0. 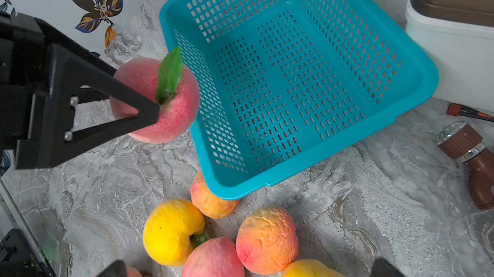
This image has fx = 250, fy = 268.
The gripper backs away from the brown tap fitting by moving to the left.
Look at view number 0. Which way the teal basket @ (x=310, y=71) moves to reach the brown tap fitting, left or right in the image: right.
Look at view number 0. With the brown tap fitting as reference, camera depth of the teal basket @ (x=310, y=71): farther.
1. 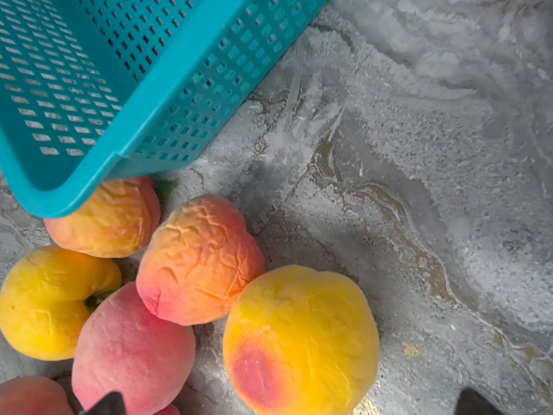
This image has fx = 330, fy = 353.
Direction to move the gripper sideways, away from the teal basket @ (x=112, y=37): right.
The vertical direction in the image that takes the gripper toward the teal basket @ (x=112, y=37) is up.
